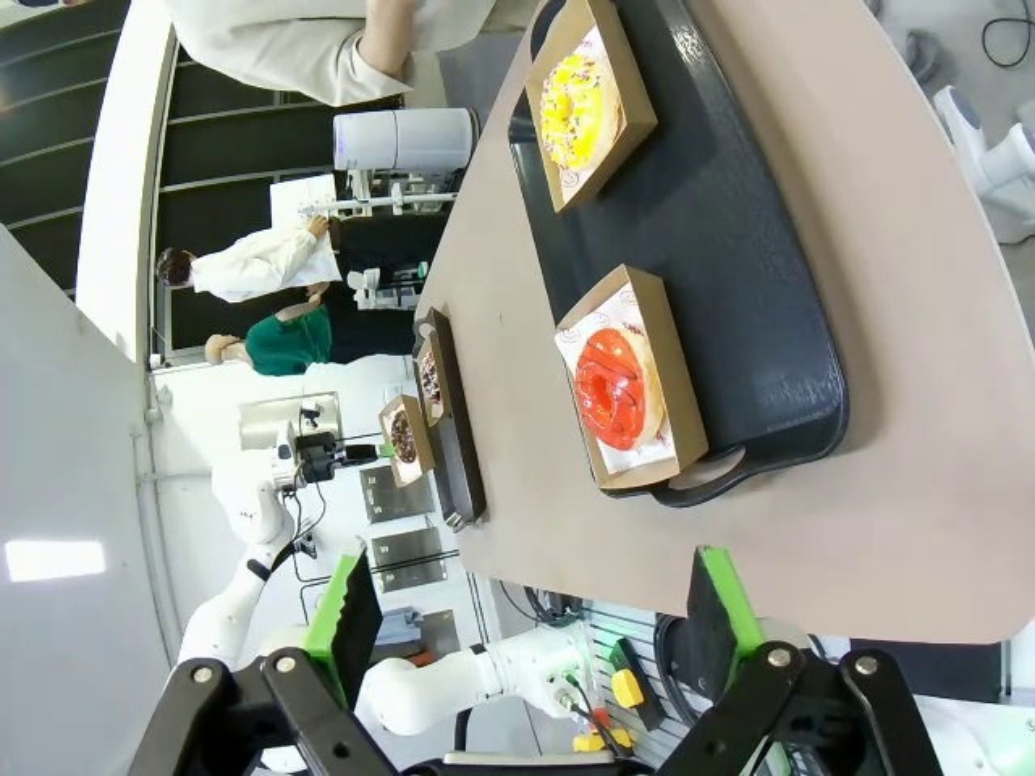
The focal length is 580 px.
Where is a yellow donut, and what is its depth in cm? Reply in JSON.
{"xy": [579, 109], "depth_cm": 39.4}
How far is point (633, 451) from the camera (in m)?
0.418
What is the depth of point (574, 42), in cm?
40.9
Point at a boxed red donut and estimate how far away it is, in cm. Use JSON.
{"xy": [616, 340], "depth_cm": 41.1}
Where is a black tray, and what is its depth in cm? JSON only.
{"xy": [691, 210], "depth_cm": 35.5}
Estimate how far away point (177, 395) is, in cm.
414.8
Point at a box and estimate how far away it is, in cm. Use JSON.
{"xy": [555, 52], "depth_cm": 43.1}
